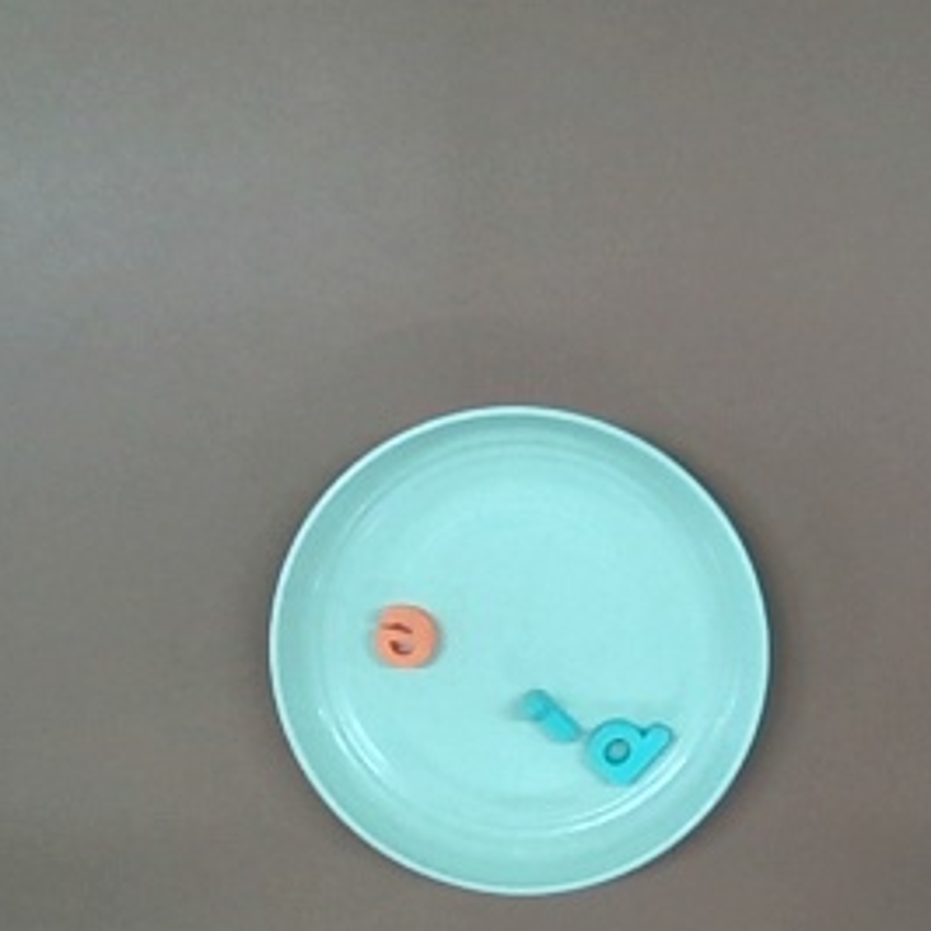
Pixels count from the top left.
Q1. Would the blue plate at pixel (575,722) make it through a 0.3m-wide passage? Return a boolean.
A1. True

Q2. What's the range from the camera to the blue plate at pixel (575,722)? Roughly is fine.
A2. Roughly 56cm

